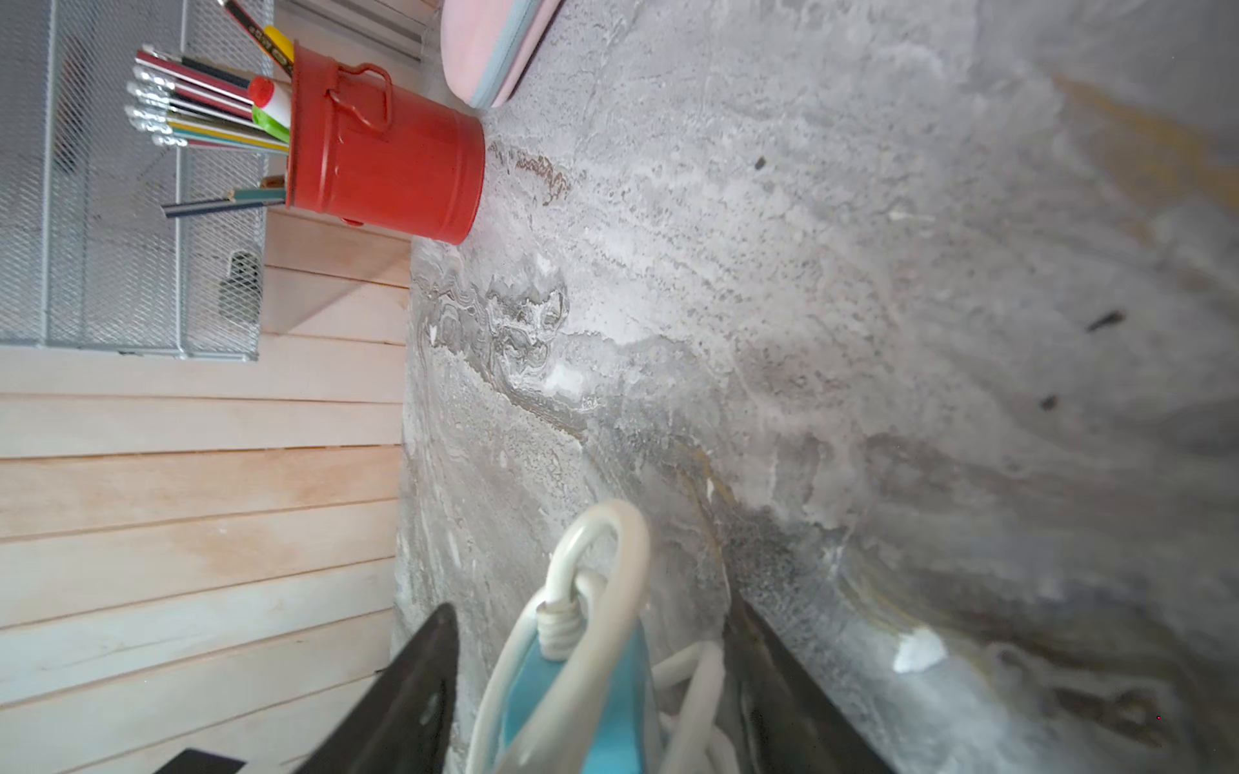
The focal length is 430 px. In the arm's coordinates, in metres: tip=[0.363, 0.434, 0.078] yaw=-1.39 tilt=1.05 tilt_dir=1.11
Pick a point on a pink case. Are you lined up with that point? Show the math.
Pink case: at (492, 30)
Going straight down, the gripper lands at: (756, 575)
Gap right in the image ≈ -0.123 m
Gap up in the image ≈ 0.233 m
Image right, in the arm's axes = (cos(yaw), sin(yaw)) = (cos(-1.39), sin(-1.39)) = (0.180, -0.984)
Image up, in the arm's axes = (-sin(yaw), cos(yaw)) = (0.984, 0.180)
Move = gap right · image right + gap up · image up = -0.123 · (0.180, -0.984) + 0.233 · (0.984, 0.180) = (0.207, 0.163) m
Goal = tip + move = (0.363, 0.434) + (0.207, 0.163) = (0.570, 0.597) m
Length of the move = √(0.207² + 0.163²) = 0.263 m
Lined up (within 0.02 m)? 0.263 ≥ 0.02, so no
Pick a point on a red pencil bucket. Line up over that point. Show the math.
Red pencil bucket: at (384, 154)
Going straight down, the gripper lands at: (756, 575)
Gap right in the image ≈ -0.213 m
Gap up in the image ≈ 0.201 m
Image right, in the arm's axes = (cos(yaw), sin(yaw)) = (cos(-1.39), sin(-1.39)) = (0.180, -0.984)
Image up, in the arm's axes = (-sin(yaw), cos(yaw)) = (0.984, 0.180)
Move = gap right · image right + gap up · image up = -0.213 · (0.180, -0.984) + 0.201 · (0.984, 0.180) = (0.159, 0.246) m
Goal = tip + move = (0.363, 0.434) + (0.159, 0.246) = (0.522, 0.680) m
Length of the move = √(0.159² + 0.246²) = 0.293 m
Lined up before moving (within 0.02 m)? 0.293 ≥ 0.02, so no
